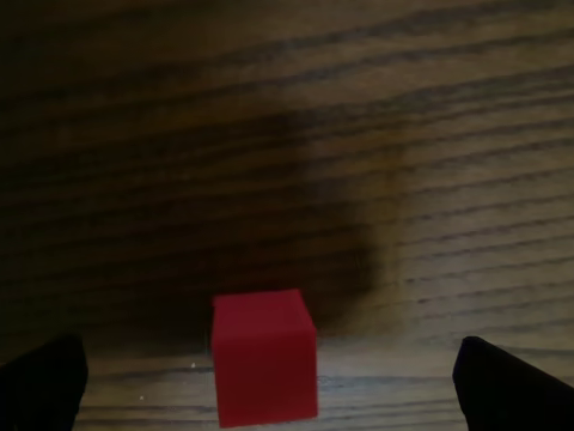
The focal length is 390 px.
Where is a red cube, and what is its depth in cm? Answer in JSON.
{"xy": [264, 357], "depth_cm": 9.3}
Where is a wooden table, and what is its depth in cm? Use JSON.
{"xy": [431, 143], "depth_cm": 11.7}
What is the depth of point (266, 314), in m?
0.104
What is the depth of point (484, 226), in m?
0.123
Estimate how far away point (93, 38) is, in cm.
10.1
